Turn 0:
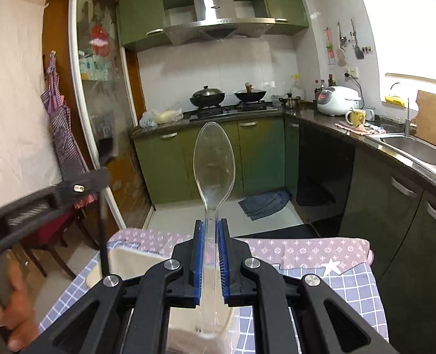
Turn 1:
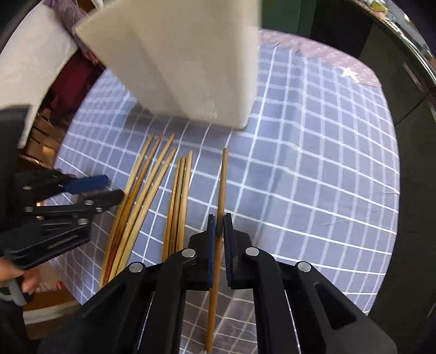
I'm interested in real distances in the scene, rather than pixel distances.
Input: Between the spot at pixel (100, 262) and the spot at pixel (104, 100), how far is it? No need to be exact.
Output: 0.3 m
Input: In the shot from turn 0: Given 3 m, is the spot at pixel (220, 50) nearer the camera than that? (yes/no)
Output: Yes
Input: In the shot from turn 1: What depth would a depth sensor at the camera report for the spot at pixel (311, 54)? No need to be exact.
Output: 0.2 m
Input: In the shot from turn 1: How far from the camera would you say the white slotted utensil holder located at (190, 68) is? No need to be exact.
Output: 0.1 m
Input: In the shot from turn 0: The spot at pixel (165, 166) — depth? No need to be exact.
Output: 1.6 m
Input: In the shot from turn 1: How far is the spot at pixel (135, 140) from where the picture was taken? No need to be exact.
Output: 0.2 m
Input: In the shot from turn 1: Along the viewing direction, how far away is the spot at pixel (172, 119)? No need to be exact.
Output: 0.2 m
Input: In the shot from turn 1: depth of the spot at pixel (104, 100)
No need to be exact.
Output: 0.2 m
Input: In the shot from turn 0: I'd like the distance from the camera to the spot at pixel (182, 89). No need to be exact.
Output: 1.8 m
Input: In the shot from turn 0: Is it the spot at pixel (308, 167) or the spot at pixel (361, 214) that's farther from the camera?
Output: The spot at pixel (308, 167)
